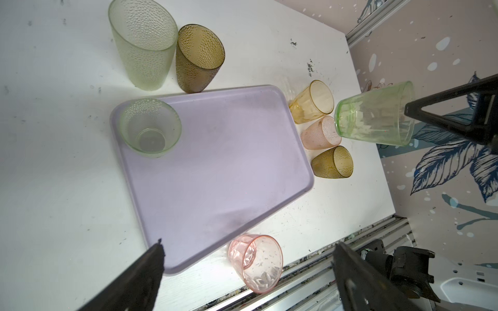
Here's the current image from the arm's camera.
Q: Using the camera on my hand, how far up or down is the dark brown dimpled translucent tumbler at pixel <199, 47> from where I point (mm)? Answer in a sentence.
A: In gripper coordinates, the vertical delta from the gripper's pointing axis to the dark brown dimpled translucent tumbler at pixel <199, 47> is 104 mm up.
Q: How far ahead, along the approach direction, is the lavender tray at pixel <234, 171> from the gripper fingers (mm)? Answer in a sentence.
A: The approach depth from the fingertips to the lavender tray is about 244 mm.
Q: is the gripper right of the lavender tray
Write 1 for yes and 0 for no.
A: 1
Q: For alignment with the dark brown dimpled translucent tumbler at pixel <199, 47>, is a rightward move of the end effector required? Write 1 for yes and 0 for no.
A: 0
Q: What's the distance from my viewpoint to the dark brown dimpled translucent tumbler at pixel <199, 47> (mm)? Answer in a sentence.
A: From the viewpoint of this photo, the dark brown dimpled translucent tumbler at pixel <199, 47> is 322 mm away.
